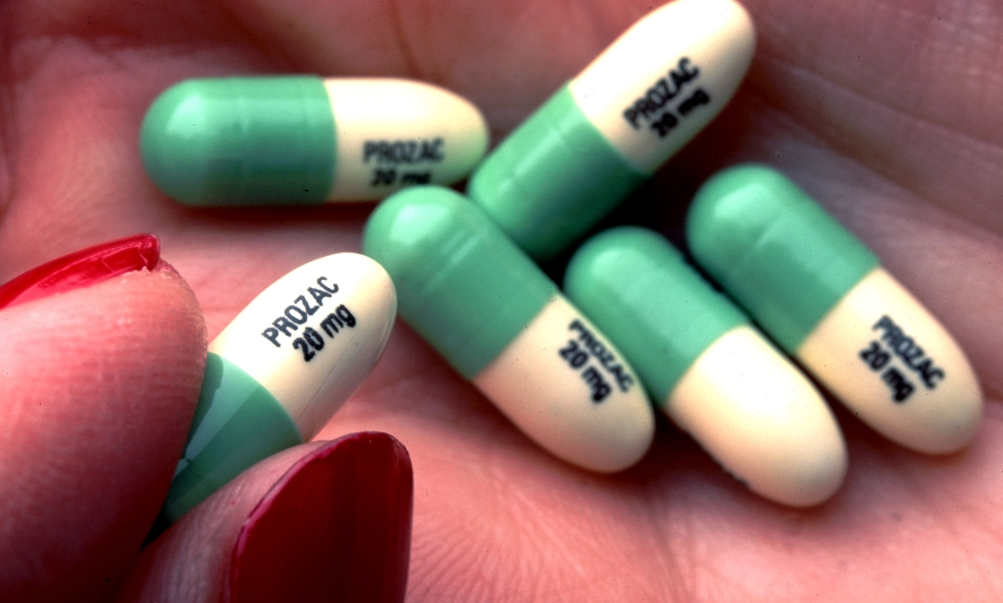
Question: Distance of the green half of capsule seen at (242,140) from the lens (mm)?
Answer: 57 mm

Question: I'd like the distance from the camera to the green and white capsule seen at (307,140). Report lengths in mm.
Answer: 57 mm

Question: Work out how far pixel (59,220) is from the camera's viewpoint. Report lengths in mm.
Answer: 57 mm

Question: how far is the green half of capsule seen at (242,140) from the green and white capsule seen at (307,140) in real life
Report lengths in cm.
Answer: 0.3 cm

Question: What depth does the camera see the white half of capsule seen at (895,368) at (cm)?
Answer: 5.6 cm

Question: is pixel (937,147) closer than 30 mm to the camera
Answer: No

